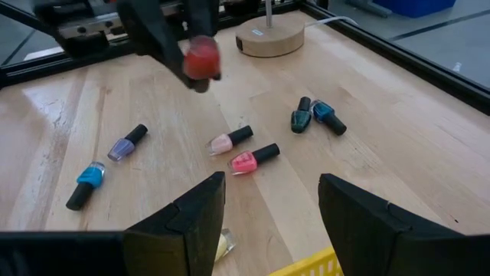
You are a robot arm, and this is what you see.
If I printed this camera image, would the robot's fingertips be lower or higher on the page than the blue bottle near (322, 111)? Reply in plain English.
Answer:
The robot's fingertips are lower in the camera image.
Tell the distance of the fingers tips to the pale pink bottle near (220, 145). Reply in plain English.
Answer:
The pale pink bottle near (220, 145) lies roughly 8.0 inches from the fingertips.
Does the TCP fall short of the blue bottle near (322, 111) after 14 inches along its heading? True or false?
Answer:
False
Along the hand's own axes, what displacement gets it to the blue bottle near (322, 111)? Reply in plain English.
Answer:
In the end effector's frame, the offset from the fingertips to the blue bottle near (322, 111) is 3.5 inches to the right, 1.0 inches down and 8.8 inches forward.
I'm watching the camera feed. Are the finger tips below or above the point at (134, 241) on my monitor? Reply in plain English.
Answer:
The finger tips appear above the point at (134, 241) in the camera image.
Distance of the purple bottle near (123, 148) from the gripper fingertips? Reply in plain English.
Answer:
The purple bottle near (123, 148) sits 10.8 inches from the gripper's fingertips.
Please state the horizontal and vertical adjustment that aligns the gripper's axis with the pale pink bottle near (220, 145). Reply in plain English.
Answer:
To line the gripper up with the pale pink bottle near (220, 145) in its own frame, it should move 1.7 inches to the left and 2.3 inches down.
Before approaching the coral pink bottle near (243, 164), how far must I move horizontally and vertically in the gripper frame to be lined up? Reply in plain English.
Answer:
To line the gripper up with the coral pink bottle near (243, 164) in its own frame, it should move 0.5 inches to the left and 2.8 inches down.
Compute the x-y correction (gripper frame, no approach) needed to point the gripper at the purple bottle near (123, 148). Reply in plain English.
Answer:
The sideways and vertical offset from the gripper's axis to the purple bottle near (123, 148) is 6.8 inches to the left and 2.7 inches down.
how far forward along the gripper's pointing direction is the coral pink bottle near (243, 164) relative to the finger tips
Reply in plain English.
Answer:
Depth-wise, along the approach, the coral pink bottle near (243, 164) lies in front of the fingers by 6.2 inches.
